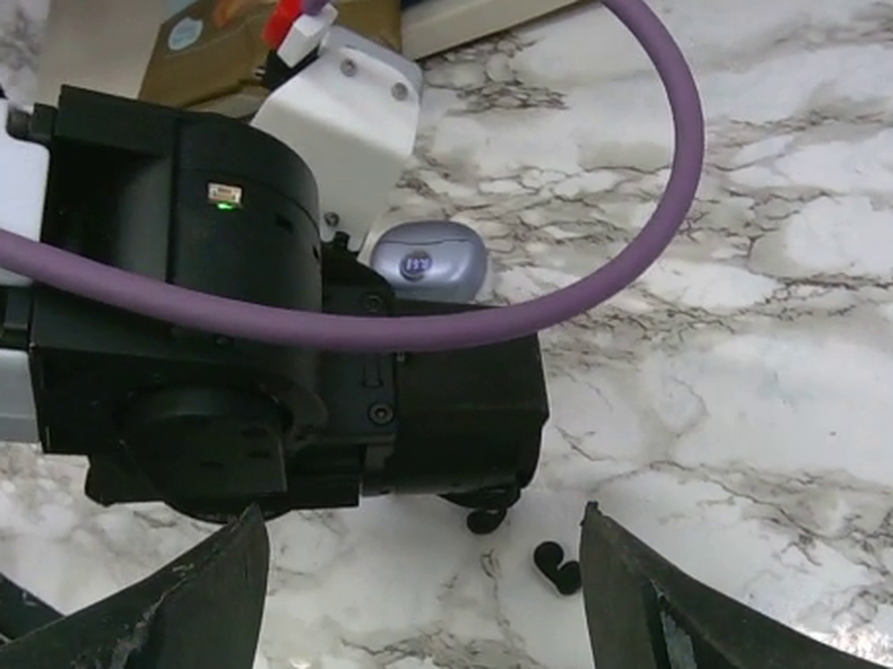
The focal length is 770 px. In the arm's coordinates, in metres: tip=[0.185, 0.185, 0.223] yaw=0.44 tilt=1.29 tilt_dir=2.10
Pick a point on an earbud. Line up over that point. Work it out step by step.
Earbud: at (562, 573)
Going straight down, the gripper lands at: (585, 660)
Error right in the image ≈ -0.005 m
Error up in the image ≈ 0.036 m
Image right, in the arm's axes = (cos(yaw), sin(yaw)) = (cos(0.44), sin(0.44)) = (0.905, 0.426)
Image up, in the arm's axes = (-sin(yaw), cos(yaw)) = (-0.426, 0.905)
Move = error right * image right + error up * image up = -0.005 * (0.905, 0.426) + 0.036 * (-0.426, 0.905) = (-0.020, 0.030) m
Goal = tip + move = (0.185, 0.185) + (-0.020, 0.030) = (0.165, 0.215) m
Length of the move = sqrt((-0.020)^2 + 0.030^2) = 0.036 m
Lined up already (within 0.02 m)? 0.036 >= 0.02, so no
